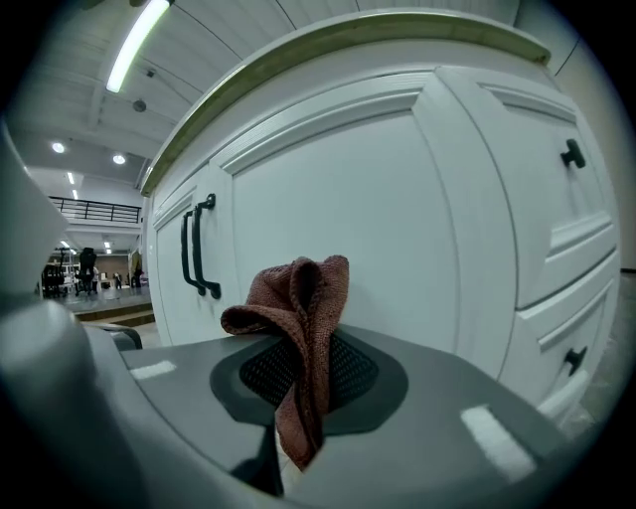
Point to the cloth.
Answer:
[298, 299]

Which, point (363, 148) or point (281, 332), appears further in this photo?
point (363, 148)

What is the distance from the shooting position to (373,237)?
10.0 centimetres

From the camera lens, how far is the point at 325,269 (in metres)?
0.095

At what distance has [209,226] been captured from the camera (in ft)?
0.517

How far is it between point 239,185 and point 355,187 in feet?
0.403

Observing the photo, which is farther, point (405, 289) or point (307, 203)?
point (307, 203)

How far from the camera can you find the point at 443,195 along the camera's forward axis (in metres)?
0.081

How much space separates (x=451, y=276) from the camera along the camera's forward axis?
80 millimetres

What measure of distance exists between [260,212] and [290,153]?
0.062 m

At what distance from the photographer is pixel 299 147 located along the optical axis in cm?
12.2

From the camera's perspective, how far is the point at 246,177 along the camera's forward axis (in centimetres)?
14.4

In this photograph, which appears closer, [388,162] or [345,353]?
[345,353]

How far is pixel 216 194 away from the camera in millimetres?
155

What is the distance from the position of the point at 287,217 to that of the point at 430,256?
0.367 feet

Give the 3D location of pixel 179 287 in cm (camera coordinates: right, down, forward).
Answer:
(-24.0, 6.7, 20.3)

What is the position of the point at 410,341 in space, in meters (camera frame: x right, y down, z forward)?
(0.067, 0.066, 0.088)

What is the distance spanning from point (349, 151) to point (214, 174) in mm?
169
